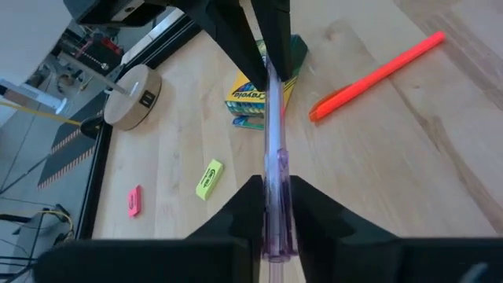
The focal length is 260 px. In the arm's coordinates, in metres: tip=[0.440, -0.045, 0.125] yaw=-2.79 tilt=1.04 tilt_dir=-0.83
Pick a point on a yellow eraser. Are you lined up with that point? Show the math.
Yellow eraser: pixel (208, 181)
Where the gripper would land if lowered straight down: (276, 188)
Offset right in the picture ≈ -0.155 m
Offset up in the picture ≈ 0.089 m
Picture right, in the arm's axes = (cos(yaw), sin(yaw)) = (cos(-2.79), sin(-2.79)) = (-0.939, -0.344)
Picture up, in the arm's axes = (-sin(yaw), cos(yaw)) = (0.344, -0.939)
Move = offset right × picture right + offset up × picture up = -0.155 × (-0.939, -0.344) + 0.089 × (0.344, -0.939) = (0.176, -0.030) m
Target = tip + move = (0.440, -0.045) + (0.176, -0.030) = (0.616, -0.075) m
Length of the move = √(0.176² + (-0.030)²) = 0.179 m
Lined up (within 0.02 m)? 0.179 ≥ 0.02, so no
